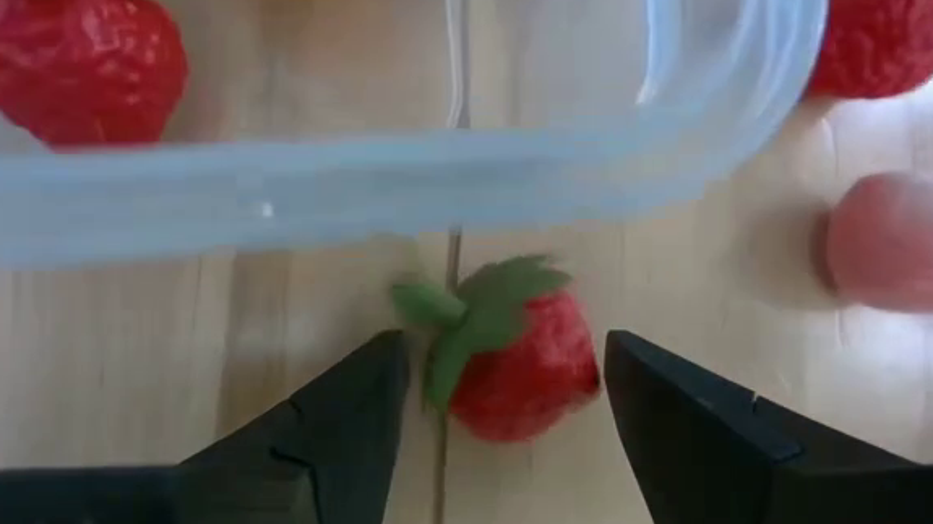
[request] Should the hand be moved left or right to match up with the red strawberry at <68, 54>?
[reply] left
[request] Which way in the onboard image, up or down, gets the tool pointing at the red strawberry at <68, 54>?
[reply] up
